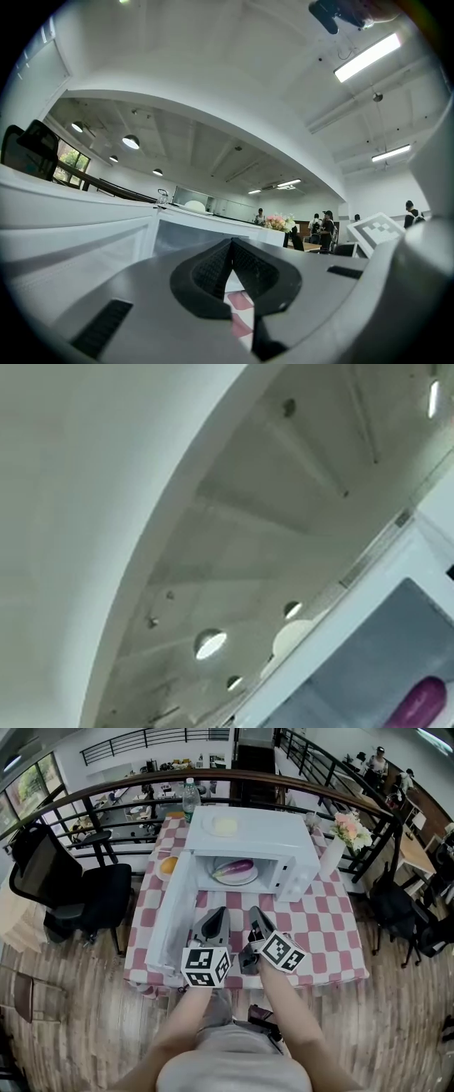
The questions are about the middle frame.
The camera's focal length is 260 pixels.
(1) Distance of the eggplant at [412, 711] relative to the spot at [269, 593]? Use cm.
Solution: 567.8 cm
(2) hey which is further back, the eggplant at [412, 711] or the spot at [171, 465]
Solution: the spot at [171, 465]
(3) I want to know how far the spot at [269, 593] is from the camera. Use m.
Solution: 5.791 m
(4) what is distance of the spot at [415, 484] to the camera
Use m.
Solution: 4.148 m
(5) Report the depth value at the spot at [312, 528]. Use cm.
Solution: 530.4 cm
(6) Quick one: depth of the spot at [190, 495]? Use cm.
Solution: 163.1 cm
